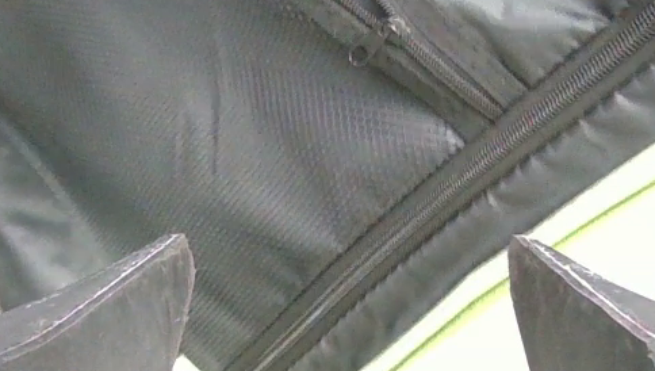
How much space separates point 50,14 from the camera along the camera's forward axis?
318 mm

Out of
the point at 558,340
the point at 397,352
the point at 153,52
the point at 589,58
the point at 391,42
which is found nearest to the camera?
the point at 558,340

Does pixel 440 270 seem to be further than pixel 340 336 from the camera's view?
No

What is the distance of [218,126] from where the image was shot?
28.2 centimetres

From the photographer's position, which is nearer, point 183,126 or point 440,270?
point 440,270

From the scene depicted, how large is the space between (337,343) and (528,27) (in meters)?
0.166

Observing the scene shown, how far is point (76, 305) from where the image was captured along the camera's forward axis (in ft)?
0.323

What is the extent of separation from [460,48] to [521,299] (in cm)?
11.5

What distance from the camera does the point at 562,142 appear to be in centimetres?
20.4

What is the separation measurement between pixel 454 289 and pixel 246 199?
109mm

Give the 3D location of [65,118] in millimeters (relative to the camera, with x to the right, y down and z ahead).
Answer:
(-147, -38, 331)

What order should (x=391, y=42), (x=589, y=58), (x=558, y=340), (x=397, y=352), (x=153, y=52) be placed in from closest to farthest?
(x=558, y=340)
(x=589, y=58)
(x=391, y=42)
(x=397, y=352)
(x=153, y=52)

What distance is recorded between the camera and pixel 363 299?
0.864ft

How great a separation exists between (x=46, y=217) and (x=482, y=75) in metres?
0.260

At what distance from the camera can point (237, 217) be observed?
0.951 ft

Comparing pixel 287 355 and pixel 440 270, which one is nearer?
pixel 440 270

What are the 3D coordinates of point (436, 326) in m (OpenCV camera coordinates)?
(0.046, 0.060, 0.245)

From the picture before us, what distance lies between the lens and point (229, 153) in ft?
0.927

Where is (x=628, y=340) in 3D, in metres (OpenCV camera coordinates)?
(0.042, 0.022, 0.080)

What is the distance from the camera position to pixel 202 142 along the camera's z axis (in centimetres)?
28.9

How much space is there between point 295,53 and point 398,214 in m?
0.082

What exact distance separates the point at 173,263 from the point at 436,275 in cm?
13.6

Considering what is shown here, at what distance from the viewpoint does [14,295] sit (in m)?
0.319
